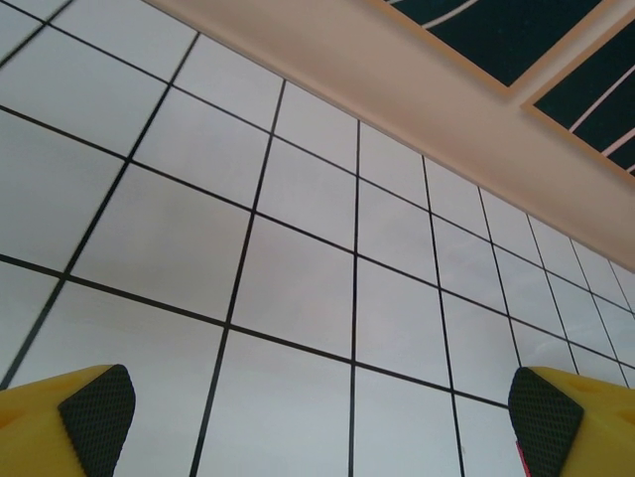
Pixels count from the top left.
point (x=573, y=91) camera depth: 0.462m
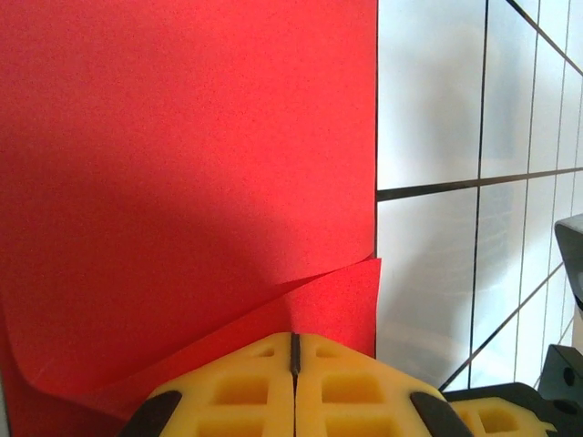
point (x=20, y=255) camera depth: 0.055m
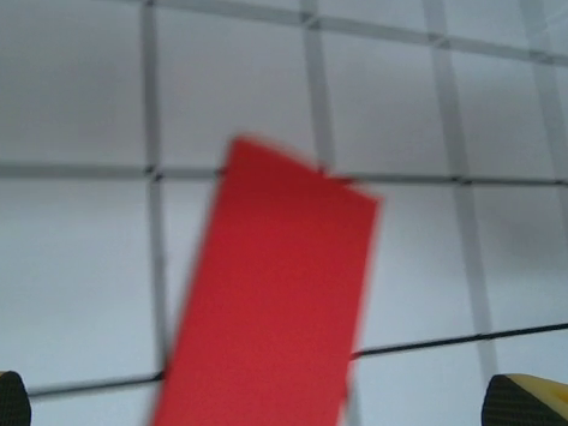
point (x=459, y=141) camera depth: 0.327m
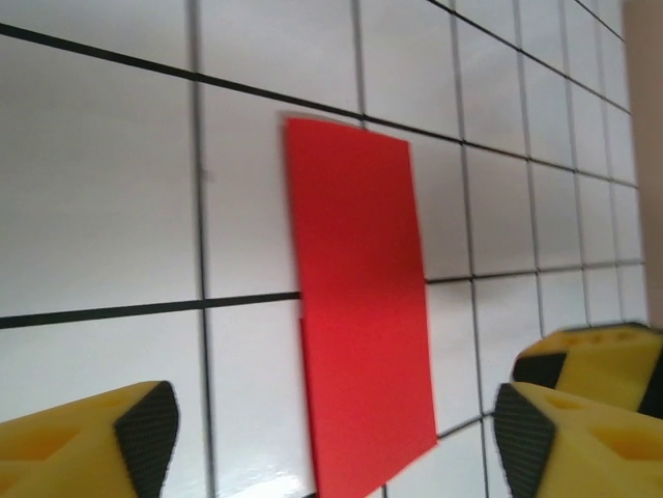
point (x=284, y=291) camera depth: 0.201m
